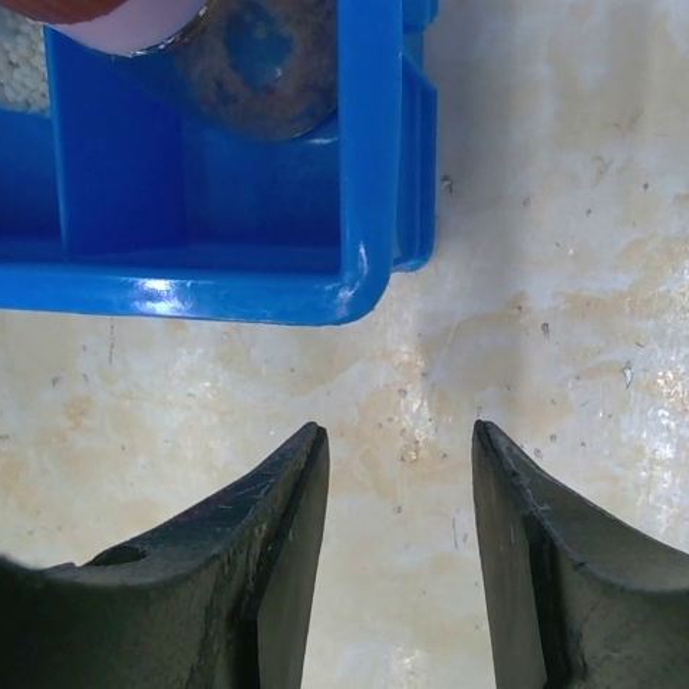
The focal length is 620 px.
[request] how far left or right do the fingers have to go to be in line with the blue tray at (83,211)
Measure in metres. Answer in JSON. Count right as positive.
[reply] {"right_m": -0.083}
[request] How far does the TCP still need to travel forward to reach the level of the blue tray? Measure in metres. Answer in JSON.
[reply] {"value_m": 0.051}
